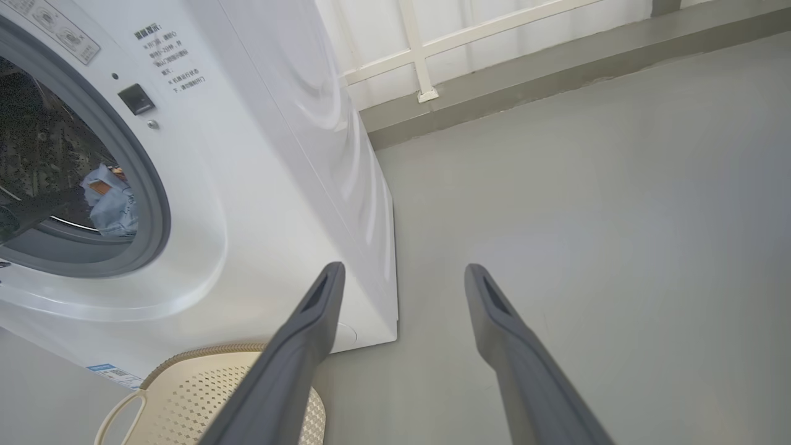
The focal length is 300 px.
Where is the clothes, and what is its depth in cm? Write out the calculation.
Pixel: (112, 207)
Edges: (100, 164), (120, 236)
Apparent size = √((120 − 100)² + (236 − 164)²) = 75 px
True size ≈ 9.2 cm
Depth = focal length × true size / apparent size = 300 × 9.2 / 75 = 36.8 cm
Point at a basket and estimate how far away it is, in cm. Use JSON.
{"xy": [216, 395], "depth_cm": 48.7}
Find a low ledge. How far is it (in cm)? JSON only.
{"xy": [525, 68], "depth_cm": 88.9}
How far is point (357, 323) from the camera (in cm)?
42.5
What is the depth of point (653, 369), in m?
0.329
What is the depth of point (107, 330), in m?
0.424
